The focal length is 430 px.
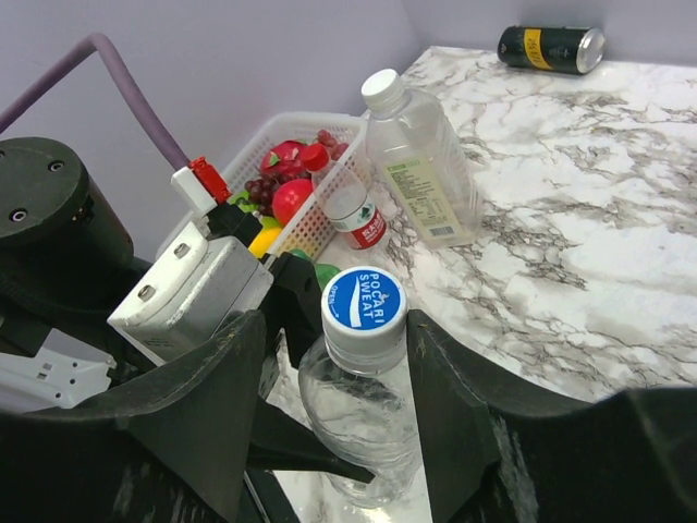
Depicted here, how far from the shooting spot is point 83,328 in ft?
0.730

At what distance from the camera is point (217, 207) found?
16.3 centimetres

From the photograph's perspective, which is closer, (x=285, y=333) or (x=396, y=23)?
(x=285, y=333)

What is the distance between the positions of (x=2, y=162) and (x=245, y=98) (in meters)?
0.617

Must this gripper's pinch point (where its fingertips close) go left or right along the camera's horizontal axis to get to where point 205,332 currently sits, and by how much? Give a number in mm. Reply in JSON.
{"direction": "left", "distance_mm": 42}

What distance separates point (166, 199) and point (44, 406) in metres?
0.388

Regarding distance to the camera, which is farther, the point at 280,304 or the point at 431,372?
the point at 280,304

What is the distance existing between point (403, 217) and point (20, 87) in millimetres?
548

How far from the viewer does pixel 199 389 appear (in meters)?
0.086

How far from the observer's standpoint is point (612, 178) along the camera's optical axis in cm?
49.0

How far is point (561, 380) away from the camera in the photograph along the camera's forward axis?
39.7 cm

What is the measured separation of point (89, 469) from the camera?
0.173 feet

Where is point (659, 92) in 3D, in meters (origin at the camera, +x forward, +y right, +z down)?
(0.524, 0.383, -0.213)

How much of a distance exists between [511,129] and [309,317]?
0.513 m

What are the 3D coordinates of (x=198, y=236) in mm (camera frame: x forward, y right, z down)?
(158, -57, -10)

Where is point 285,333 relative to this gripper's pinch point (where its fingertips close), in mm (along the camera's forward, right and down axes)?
(100, -32, 21)

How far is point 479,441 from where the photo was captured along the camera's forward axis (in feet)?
0.214

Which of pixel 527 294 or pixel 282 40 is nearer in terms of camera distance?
pixel 527 294

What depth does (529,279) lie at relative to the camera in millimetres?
469

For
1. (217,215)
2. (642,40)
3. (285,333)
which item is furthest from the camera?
(642,40)

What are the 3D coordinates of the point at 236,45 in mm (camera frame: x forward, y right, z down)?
(697, -188, -359)

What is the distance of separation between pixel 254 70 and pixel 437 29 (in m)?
0.364

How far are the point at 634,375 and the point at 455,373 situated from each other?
1.209ft

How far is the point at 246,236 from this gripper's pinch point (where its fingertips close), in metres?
0.048

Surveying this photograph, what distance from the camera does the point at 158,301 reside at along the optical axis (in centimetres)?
13.9

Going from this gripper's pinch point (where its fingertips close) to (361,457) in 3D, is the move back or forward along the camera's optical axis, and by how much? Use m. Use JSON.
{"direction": "forward", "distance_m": 0.066}

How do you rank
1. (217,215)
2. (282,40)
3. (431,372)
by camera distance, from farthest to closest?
(282,40) → (217,215) → (431,372)
